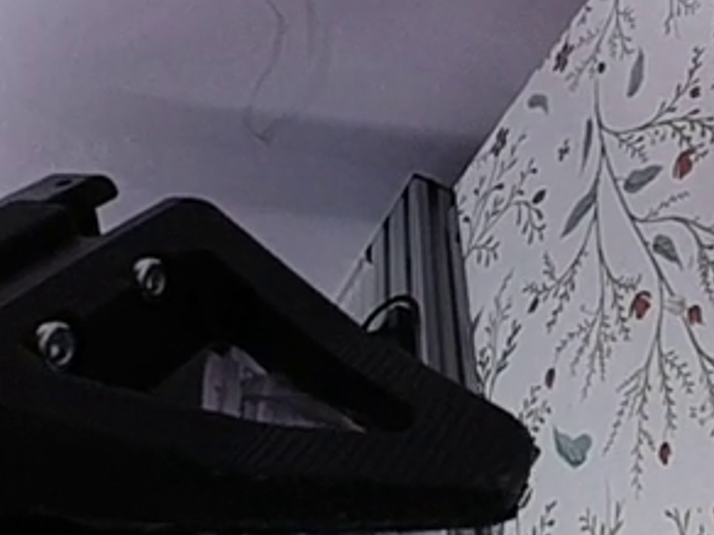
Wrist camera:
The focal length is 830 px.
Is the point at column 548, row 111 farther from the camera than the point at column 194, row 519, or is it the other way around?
the point at column 548, row 111
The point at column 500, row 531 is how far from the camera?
325 mm
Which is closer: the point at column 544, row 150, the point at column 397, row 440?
the point at column 397, row 440
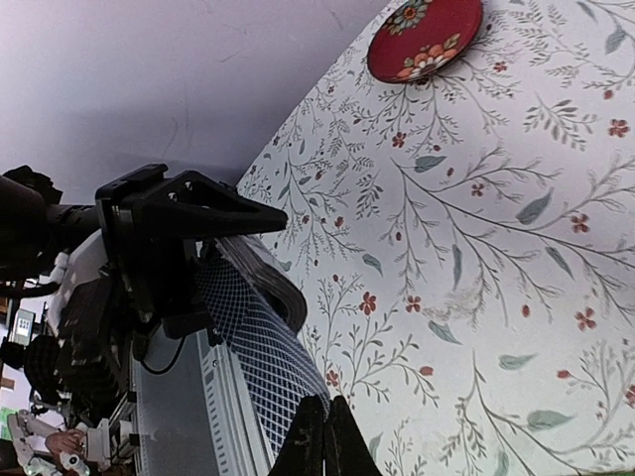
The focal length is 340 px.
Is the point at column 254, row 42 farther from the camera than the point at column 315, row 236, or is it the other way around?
the point at column 254, row 42
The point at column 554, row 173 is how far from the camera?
199 mm
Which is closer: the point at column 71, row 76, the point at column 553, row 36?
the point at column 553, row 36
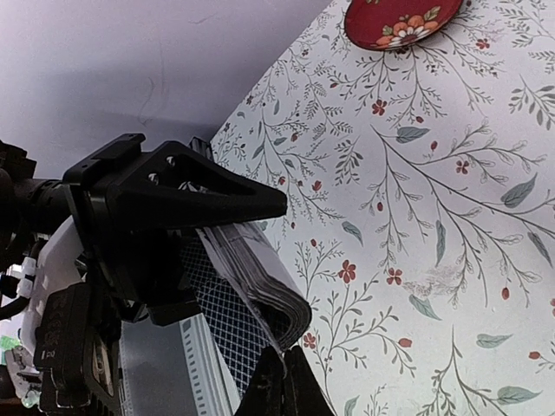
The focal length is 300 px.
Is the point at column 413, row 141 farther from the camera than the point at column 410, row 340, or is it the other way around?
the point at column 413, row 141
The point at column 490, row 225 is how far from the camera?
175 mm
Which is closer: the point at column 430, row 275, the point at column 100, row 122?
the point at column 430, row 275
